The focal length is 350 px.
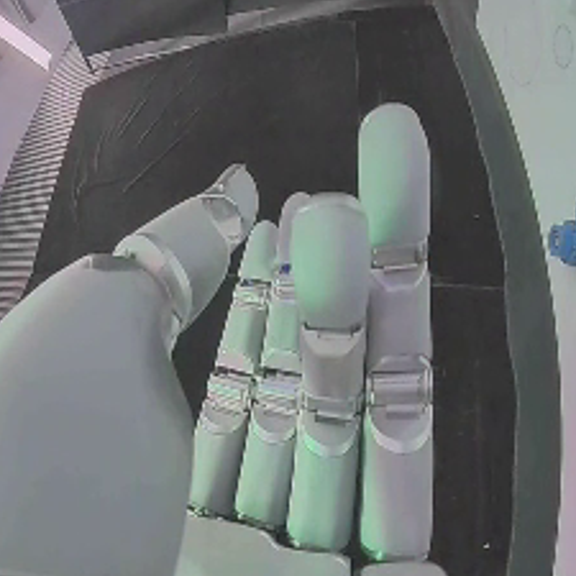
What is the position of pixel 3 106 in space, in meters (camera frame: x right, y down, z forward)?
(-1.547, -0.902, 1.442)

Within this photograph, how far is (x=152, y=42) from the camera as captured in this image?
1195 mm

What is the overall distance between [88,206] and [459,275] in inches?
44.95

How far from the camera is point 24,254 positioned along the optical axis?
3.441 feet

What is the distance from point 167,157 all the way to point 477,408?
103.1 centimetres

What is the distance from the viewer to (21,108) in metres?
1.44

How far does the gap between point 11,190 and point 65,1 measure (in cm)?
72.9

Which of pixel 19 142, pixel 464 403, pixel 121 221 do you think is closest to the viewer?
pixel 464 403

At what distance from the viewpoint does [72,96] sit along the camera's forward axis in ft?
4.40

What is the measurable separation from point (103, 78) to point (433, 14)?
1346 millimetres

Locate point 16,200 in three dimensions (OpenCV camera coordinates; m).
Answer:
(-1.144, -0.333, 1.176)

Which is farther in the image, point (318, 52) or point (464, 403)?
point (318, 52)

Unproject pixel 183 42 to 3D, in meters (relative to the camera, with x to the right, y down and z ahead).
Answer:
(-0.376, -0.818, 1.269)

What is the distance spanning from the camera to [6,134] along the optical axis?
137.1cm

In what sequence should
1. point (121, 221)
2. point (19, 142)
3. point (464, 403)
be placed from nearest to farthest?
point (464, 403) → point (121, 221) → point (19, 142)

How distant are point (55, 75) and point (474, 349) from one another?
2.08 m

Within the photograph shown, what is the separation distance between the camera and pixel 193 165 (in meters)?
1.03

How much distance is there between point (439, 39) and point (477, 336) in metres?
0.76

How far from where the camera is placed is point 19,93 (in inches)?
58.54

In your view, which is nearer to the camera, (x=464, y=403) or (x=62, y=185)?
(x=464, y=403)

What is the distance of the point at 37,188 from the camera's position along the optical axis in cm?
116.8

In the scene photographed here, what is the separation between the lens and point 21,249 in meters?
1.06

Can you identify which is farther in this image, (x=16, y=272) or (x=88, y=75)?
(x=88, y=75)
